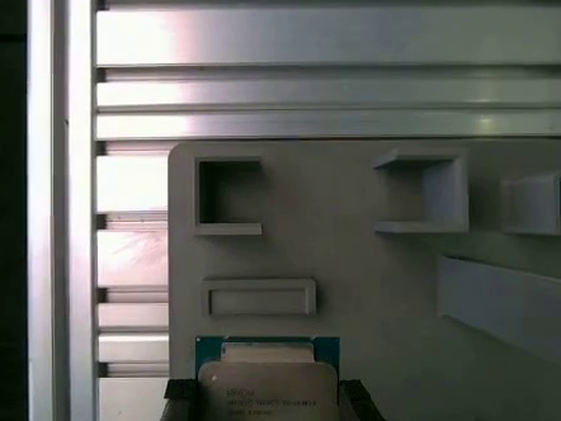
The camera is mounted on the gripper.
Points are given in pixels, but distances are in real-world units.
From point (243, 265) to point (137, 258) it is 2.3 in.
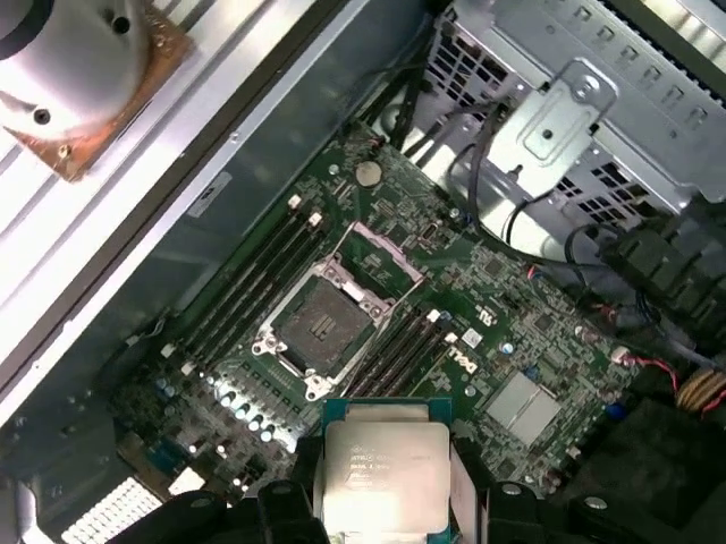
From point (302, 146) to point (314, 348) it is 5.9 in.
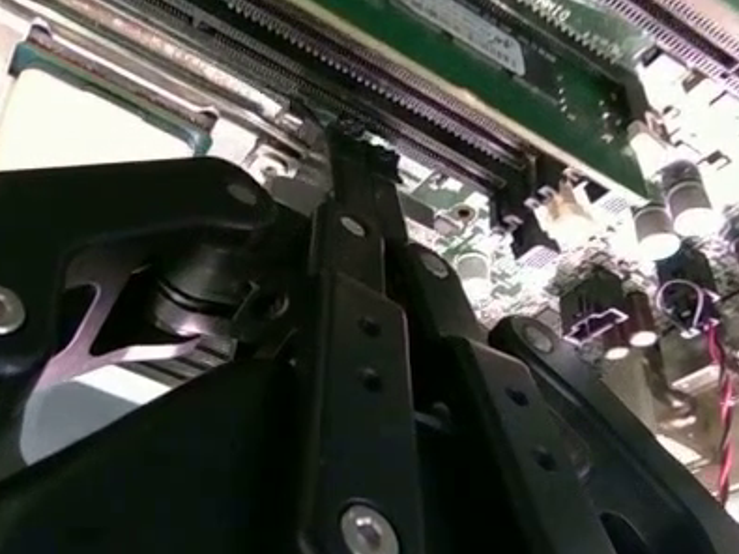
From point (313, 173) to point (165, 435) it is 3.2 in.
